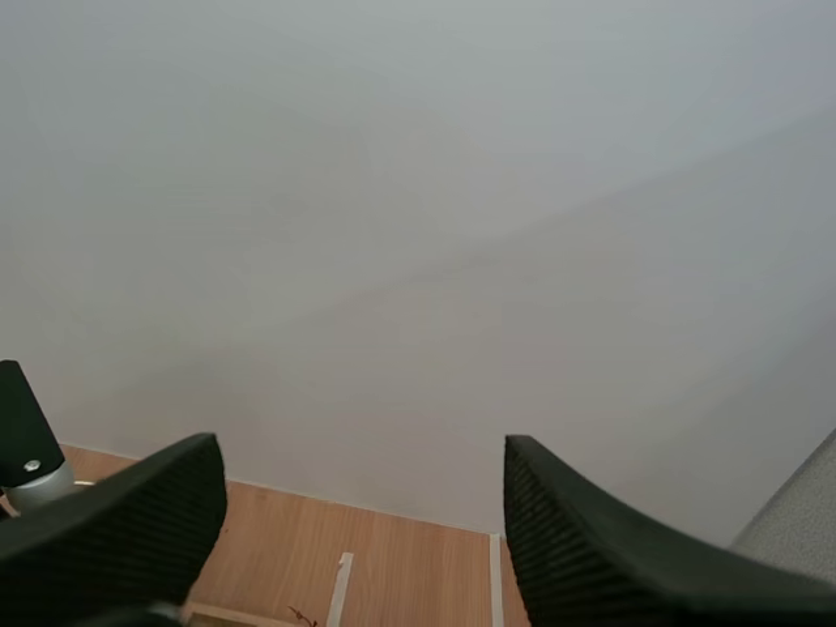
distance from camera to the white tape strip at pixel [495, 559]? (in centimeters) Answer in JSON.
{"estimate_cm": 56.4}
